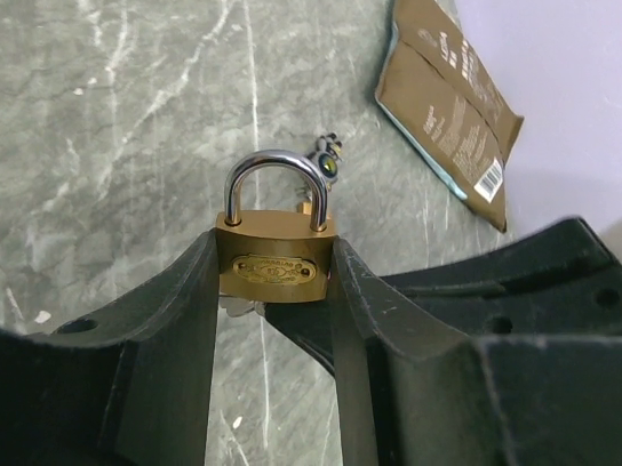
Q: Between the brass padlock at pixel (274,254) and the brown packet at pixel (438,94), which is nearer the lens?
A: The brass padlock
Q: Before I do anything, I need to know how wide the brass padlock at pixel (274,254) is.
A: 3.7 centimetres
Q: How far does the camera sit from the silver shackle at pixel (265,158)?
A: 13.3 centimetres
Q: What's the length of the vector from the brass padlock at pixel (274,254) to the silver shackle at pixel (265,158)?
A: 3.0 centimetres
